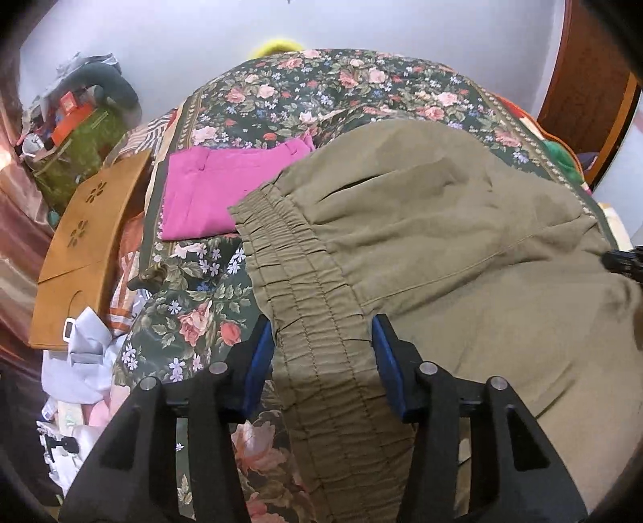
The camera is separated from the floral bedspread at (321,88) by 45.0 centimeters.
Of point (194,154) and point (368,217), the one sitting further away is point (194,154).
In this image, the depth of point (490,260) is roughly 14.0 centimeters.
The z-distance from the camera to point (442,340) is 11.5 centimeters.
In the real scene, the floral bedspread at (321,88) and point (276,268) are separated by 47.9 centimeters, point to point.
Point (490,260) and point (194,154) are 41.7 centimeters apart.
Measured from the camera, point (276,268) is 16.1 centimeters away.
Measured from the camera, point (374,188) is 18.9 centimeters away.
